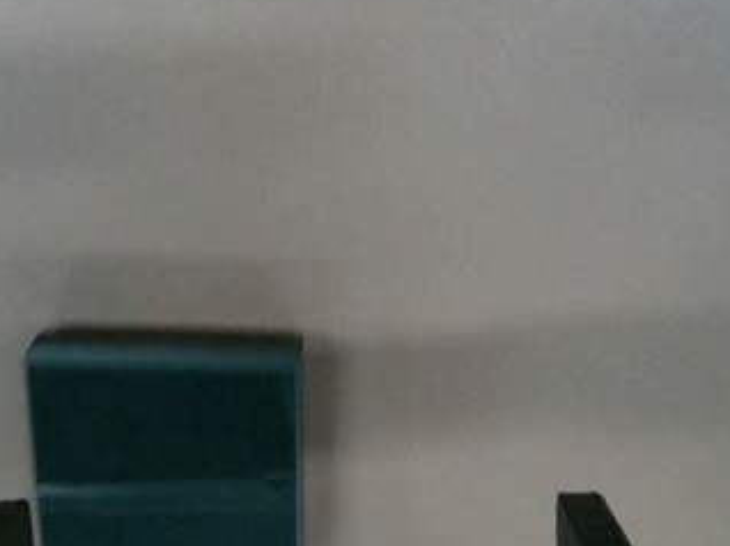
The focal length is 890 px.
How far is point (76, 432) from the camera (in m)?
0.224
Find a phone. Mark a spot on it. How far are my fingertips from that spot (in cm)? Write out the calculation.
Where the fingertips would meet: pixel (296, 512), depth ≈ 16.4 cm
Phone: pixel (168, 476), depth ≈ 22.7 cm
Ahead = object depth − fingertip depth = 22.7 − 16.4 = 6.3 cm
Right of the fingertips ≈ -3.7 cm
Down from the fingertips ≈ 1.4 cm
Total distance = √(ahead² + right² + down²) = √(6.3² + (-3.7)² + 1.4²) = 7.4 cm
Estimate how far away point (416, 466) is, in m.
0.246
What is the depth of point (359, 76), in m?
0.224
